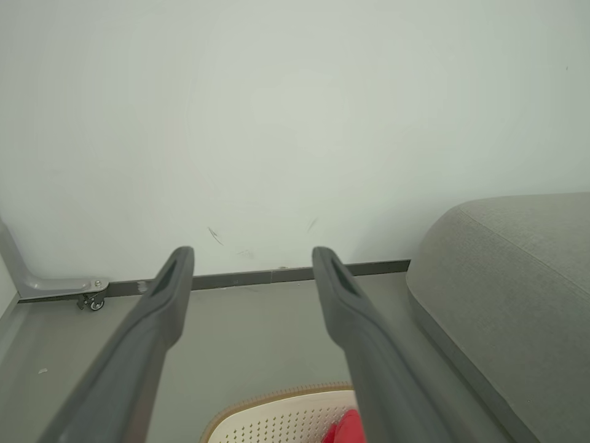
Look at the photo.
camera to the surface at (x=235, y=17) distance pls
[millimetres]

Roughly 584 millimetres.

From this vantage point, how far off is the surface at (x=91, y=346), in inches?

Roughly 25.1 inches.

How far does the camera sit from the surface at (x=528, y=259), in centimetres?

Roughly 52.9 centimetres.

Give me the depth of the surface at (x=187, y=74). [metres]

Roughly 0.606 metres.

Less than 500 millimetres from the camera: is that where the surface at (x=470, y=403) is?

No.

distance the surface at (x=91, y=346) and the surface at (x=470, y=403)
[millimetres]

Roughly 859 millimetres.

